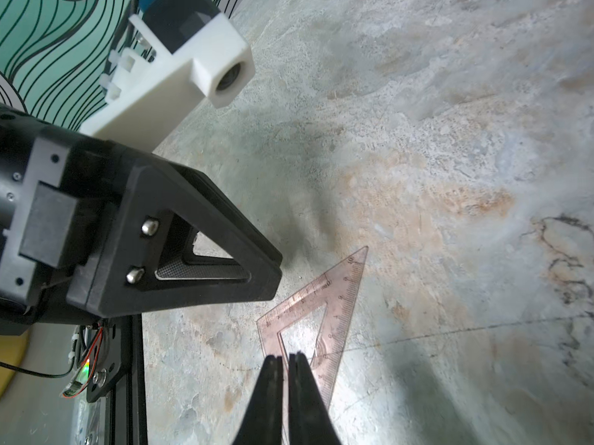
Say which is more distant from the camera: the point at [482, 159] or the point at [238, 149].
The point at [238, 149]
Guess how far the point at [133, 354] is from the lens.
24.9 cm
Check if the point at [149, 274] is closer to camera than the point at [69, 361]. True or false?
True
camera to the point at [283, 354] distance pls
15.6 cm
